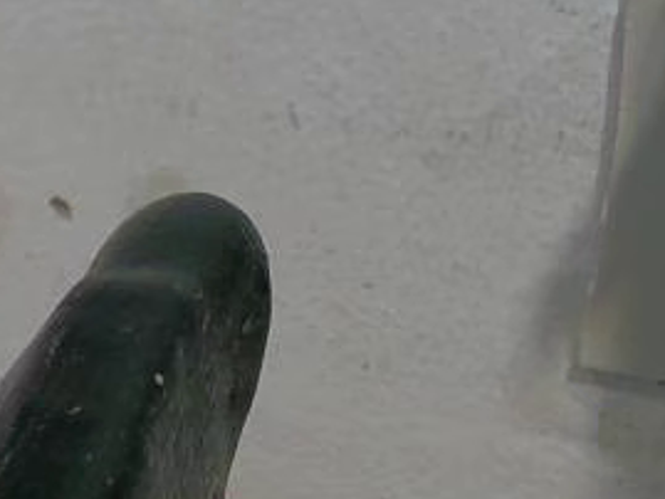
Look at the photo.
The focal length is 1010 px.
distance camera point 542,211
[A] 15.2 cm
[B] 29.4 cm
B
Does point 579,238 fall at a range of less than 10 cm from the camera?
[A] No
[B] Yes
A
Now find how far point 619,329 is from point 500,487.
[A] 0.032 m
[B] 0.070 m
B
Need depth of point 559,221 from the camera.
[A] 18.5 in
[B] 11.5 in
B
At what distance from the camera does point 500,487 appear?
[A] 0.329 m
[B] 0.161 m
A
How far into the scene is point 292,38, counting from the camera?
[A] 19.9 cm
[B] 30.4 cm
B
